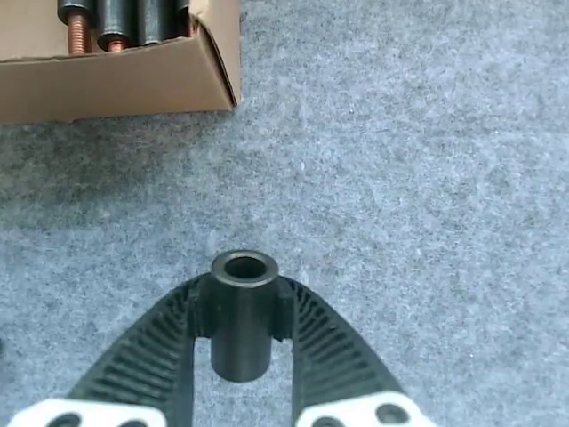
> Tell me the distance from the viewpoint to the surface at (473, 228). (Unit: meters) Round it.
0.17
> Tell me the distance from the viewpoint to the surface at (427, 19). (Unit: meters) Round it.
0.19
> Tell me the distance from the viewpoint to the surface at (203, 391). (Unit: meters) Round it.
0.17
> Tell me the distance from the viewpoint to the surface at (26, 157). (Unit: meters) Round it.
0.20
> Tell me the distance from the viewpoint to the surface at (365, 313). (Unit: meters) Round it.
0.17
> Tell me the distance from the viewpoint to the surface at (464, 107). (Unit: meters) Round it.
0.18
